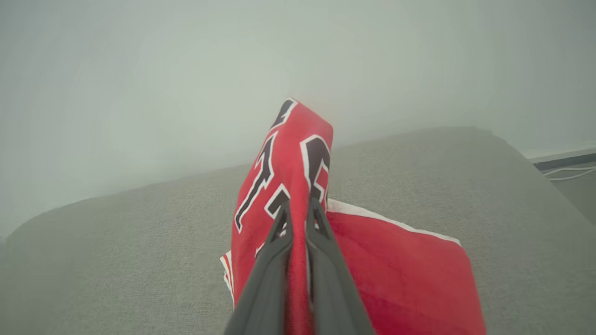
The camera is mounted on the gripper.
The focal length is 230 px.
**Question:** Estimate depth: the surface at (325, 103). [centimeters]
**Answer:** ~47.9 centimeters

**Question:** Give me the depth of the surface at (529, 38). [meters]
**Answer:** ~0.362 meters

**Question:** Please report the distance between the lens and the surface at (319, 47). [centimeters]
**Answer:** ~41.5 centimeters

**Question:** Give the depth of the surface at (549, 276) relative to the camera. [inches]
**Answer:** ~8.0 inches

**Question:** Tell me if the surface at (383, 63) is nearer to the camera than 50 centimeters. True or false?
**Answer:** true

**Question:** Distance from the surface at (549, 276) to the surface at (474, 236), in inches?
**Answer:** ~2.7 inches

